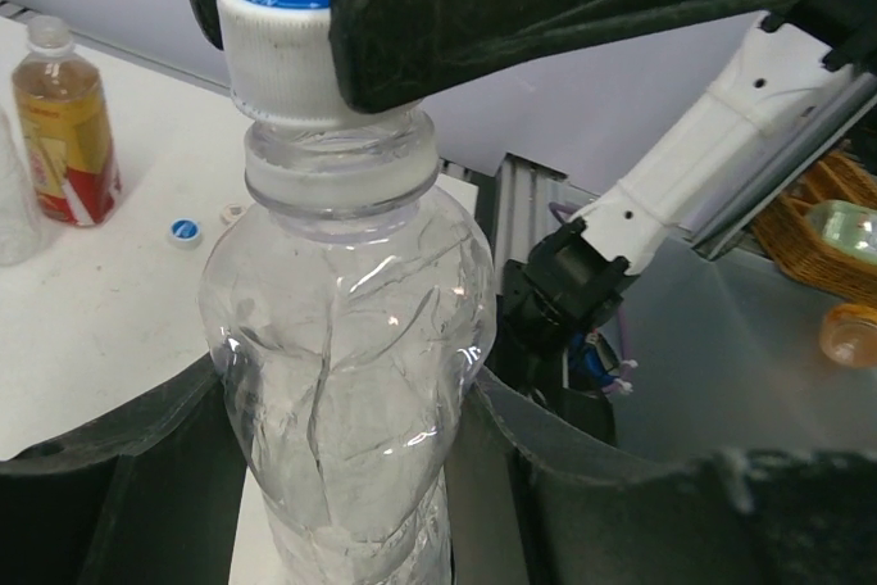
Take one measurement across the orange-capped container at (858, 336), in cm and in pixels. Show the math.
True size: about 7.5 cm
Edges: (850, 368), (866, 305)
Size in pixels = sqrt((866 - 850)^2 + (368 - 305)^2) = 65 px
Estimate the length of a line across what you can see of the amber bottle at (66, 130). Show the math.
True size: about 18.1 cm
Edges: (41, 15), (88, 226)
Size in pixels = sqrt((88 - 41)^2 + (226 - 15)^2) = 216 px
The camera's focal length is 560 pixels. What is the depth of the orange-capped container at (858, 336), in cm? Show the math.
Distance from the camera = focal length * true size / size in pixels = 560 * 7.5 / 65 = 64.6 cm
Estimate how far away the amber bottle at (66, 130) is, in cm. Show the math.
Distance from the camera = focal length * true size / size in pixels = 560 * 18.1 / 216 = 46.9 cm
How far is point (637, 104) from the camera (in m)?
0.682
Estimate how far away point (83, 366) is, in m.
0.442
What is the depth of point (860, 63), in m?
0.343
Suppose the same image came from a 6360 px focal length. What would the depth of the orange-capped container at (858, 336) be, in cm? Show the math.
Distance from the camera = focal length * true size / size in pixels = 6360 * 7.5 / 65 = 733.8 cm
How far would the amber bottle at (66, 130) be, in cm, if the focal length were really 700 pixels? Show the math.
Distance from the camera = focal length * true size / size in pixels = 700 * 18.1 / 216 = 58.7 cm
